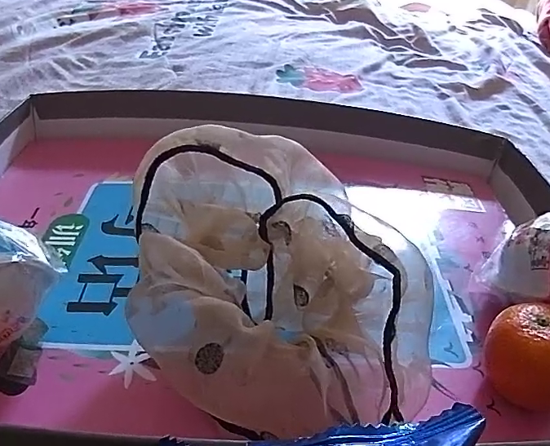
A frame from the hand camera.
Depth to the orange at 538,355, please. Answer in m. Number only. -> 0.143
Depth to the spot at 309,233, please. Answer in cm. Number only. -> 15.4
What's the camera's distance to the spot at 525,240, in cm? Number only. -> 18.1
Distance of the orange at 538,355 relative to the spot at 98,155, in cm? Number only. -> 24.5
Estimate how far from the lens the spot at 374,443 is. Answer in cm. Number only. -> 8.8
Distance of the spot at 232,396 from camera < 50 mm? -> nope
